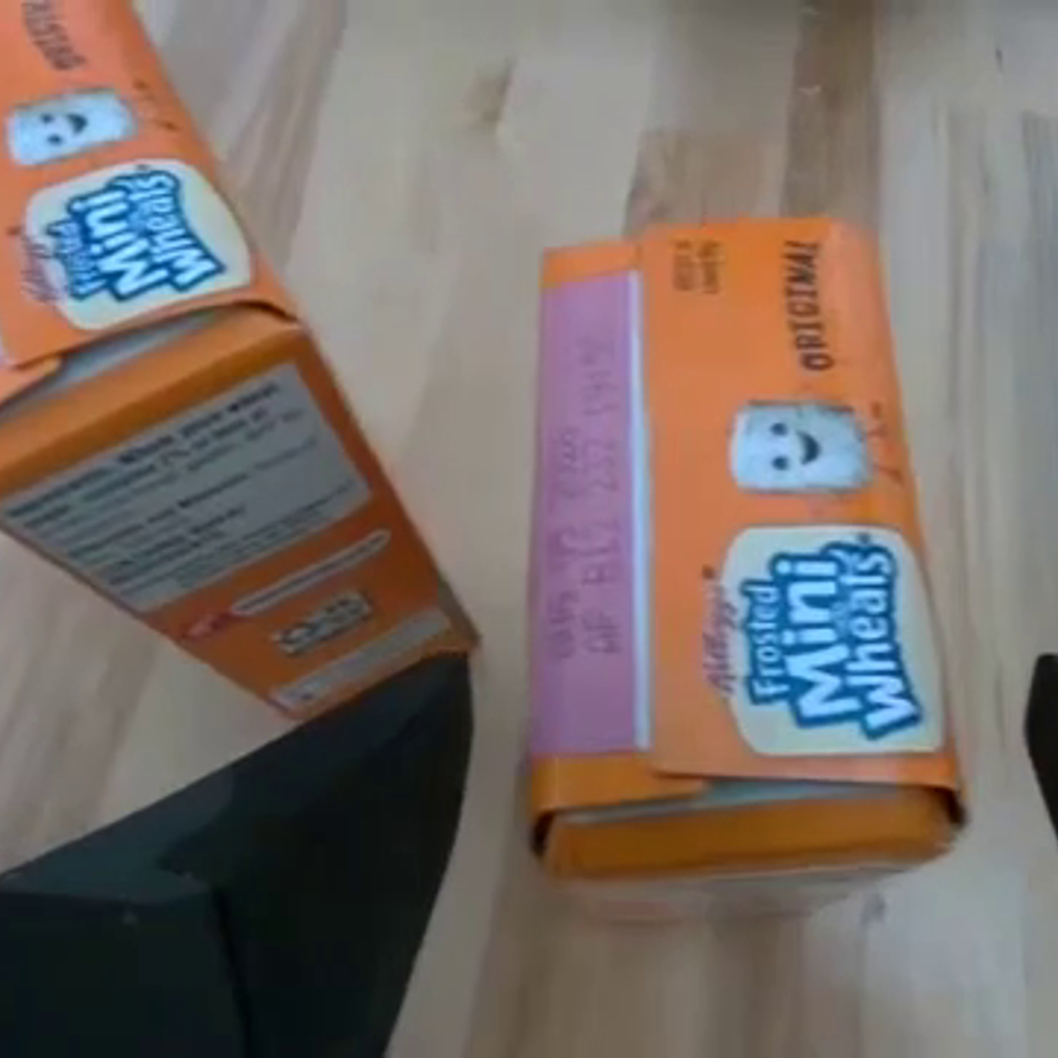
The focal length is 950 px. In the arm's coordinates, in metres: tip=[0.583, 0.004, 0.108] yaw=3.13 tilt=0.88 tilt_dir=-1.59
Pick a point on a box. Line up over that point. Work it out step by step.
Box: pixel (142, 430)
Where the gripper would land: (758, 694)
Gap right in the image ≈ -0.070 m
Gap up in the image ≈ 0.025 m
Image right, in the arm's axes = (cos(yaw), sin(yaw)) = (cos(3.13), sin(3.13)) = (-1.000, 0.012)
Image up, in the arm's axes = (-sin(yaw), cos(yaw)) = (-0.012, -1.000)
Move = gap right × image right + gap up × image up = -0.070 × (-1.000, 0.012) + 0.025 × (-0.012, -1.000) = (0.070, -0.026) m
Goal = tip + move = (0.583, 0.004) + (0.070, -0.026) = (0.653, -0.022) m
Length of the move = √(0.070² + (-0.026)²) = 0.075 m
Lined up before the move (within 0.02 m)? 0.075 ≥ 0.02, so no
